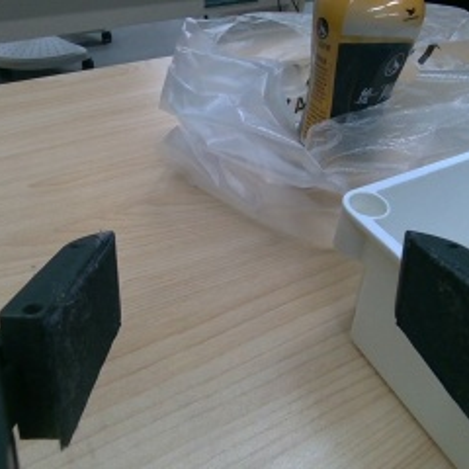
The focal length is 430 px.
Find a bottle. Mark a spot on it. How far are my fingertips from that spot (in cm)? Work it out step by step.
Where the fingertips would meet: at (251, 263), depth ~ 11.4 cm
Bottle: at (366, 30), depth ~ 21.6 cm
Ahead = object depth - fingertip depth = 21.6 - 11.4 = 10.2 cm
Right of the fingertips ~ 6.8 cm
Down from the fingertips ~ -11.2 cm
Total distance = sqrt(ahead**2 + right**2 + down**2) = sqrt(10.2**2 + 6.8**2 + (-11.2)**2) = 16.6 cm
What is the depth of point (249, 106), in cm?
24.6
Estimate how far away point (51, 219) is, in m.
0.28
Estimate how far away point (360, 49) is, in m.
0.22
